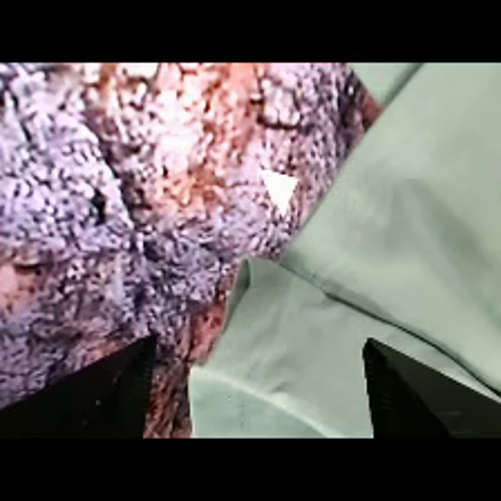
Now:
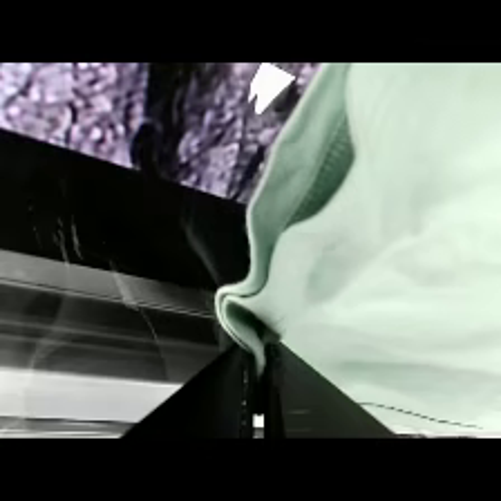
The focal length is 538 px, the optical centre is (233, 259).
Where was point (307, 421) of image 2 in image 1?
on the gripper
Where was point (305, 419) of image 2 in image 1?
on the gripper
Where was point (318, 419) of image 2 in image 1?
on the gripper
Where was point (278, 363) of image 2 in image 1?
on the gripper
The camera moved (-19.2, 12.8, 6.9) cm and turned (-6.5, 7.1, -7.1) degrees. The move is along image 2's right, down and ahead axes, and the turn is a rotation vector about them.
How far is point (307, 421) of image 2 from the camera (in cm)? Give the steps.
Match in image 1: it moves with the camera, so can't triangulate
Depth by eye ≈ 11.3 cm
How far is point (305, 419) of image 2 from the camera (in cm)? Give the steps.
Match in image 1: it moves with the camera, so can't triangulate
Depth by eye ≈ 11.4 cm
